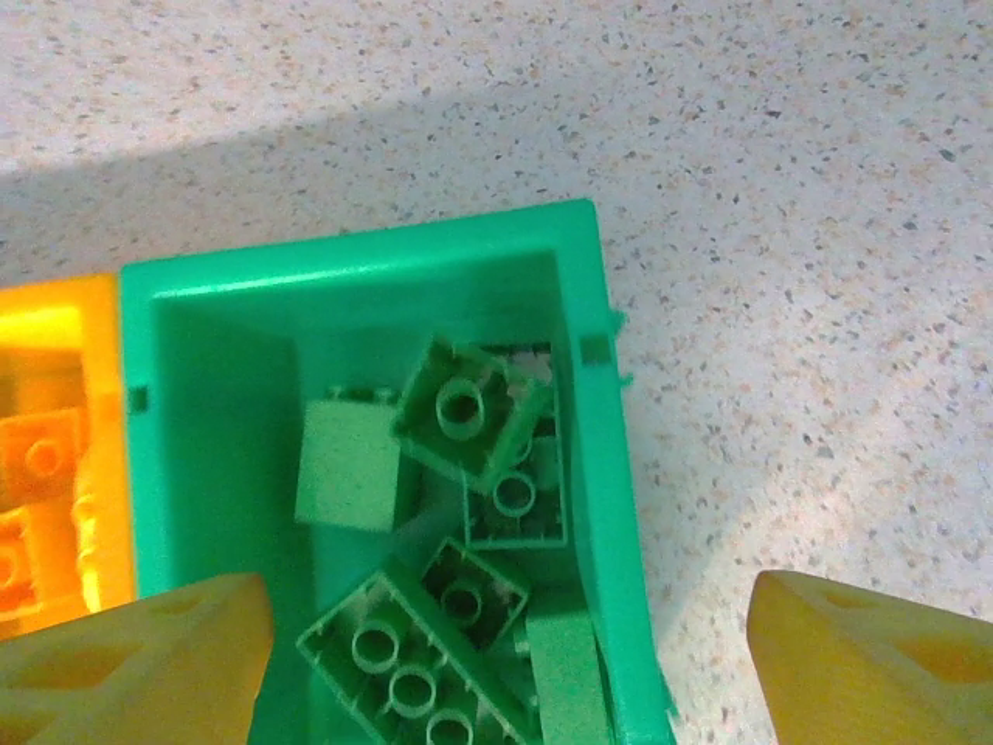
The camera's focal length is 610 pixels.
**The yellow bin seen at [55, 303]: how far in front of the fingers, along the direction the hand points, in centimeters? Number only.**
7.9

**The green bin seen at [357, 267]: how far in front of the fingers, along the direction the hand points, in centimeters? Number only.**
7.3

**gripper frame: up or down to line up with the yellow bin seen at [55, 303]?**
up

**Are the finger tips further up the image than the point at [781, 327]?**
no

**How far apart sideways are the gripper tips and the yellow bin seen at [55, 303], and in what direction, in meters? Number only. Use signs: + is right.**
-0.117

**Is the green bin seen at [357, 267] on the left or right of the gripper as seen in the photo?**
left

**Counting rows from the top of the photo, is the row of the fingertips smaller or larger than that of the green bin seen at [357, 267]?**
larger

